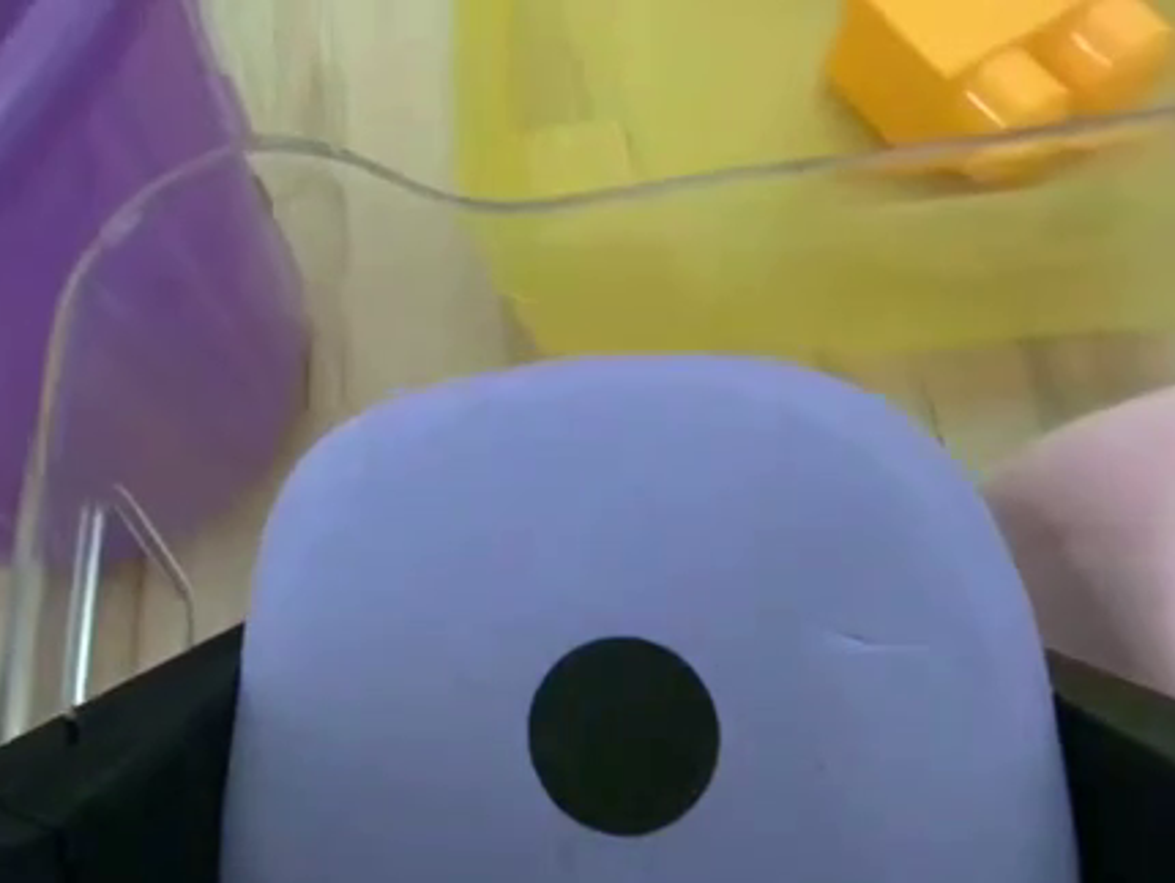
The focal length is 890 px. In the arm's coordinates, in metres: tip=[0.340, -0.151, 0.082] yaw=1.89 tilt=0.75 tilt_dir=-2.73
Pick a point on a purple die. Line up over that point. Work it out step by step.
Purple die: at (638, 725)
Spot straight below the gripper: (621, 647)
Error right in the picture ≈ 0.001 m
Error up in the picture ≈ -0.014 m
Picture right, in the arm's axes = (cos(yaw), sin(yaw)) = (cos(1.89), sin(1.89)) = (-0.314, 0.949)
Picture up, in the arm's axes = (-sin(yaw), cos(yaw)) = (-0.949, -0.314)
Move = error right × picture right + error up × picture up = 0.001 × (-0.314, 0.949) + (-0.014) × (-0.949, -0.314) = (0.013, 0.005) m
Goal = tip + move = (0.340, -0.151) + (0.013, 0.005) = (0.353, -0.146) m
Length of the move = √(0.013² + 0.005²) = 0.014 m
Lined up to begin with (within 0.02 m)? 0.014 < 0.02, so yes
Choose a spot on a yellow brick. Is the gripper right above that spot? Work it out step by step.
Yellow brick: at (1004, 56)
Spot straight below the gripper: (621, 647)
Error right in the picture ≈ 0.095 m
Error up in the picture ≈ 0.151 m
Picture right, in the arm's axes = (cos(yaw), sin(yaw)) = (cos(1.89), sin(1.89)) = (-0.314, 0.949)
Picture up, in the arm's axes = (-sin(yaw), cos(yaw)) = (-0.949, -0.314)
Move = error right × picture right + error up × picture up = 0.095 × (-0.314, 0.949) + 0.151 × (-0.949, -0.314) = (-0.173, 0.043) m
Goal = tip + move = (0.340, -0.151) + (-0.173, 0.043) = (0.167, -0.108) m
Length of the move = √((-0.173)² + 0.043²) = 0.178 m
Lined up (within 0.02 m)? 0.178 ≥ 0.02, so no
